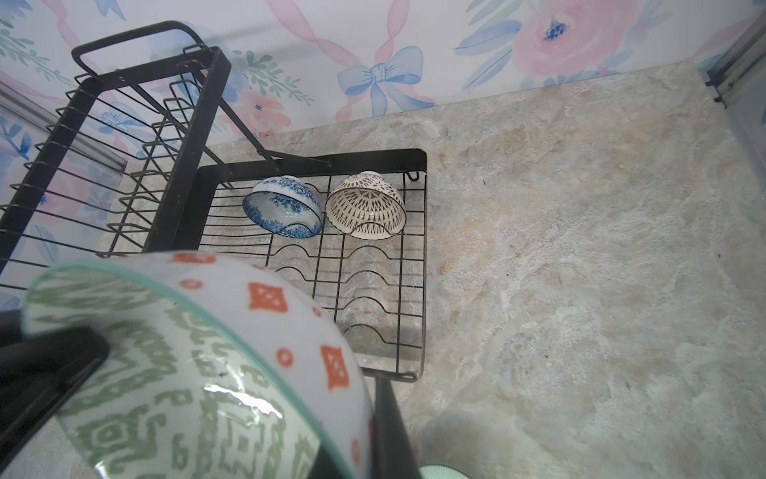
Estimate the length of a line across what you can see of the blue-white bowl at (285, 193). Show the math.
Actual size ≈ 11.8 cm
Opposite edges: (256, 184), (317, 234)
Apparent size = √((317 − 256)² + (234 − 184)²) = 79 px
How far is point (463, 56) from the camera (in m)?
0.412
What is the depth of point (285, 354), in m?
0.060
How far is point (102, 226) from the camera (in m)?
0.658
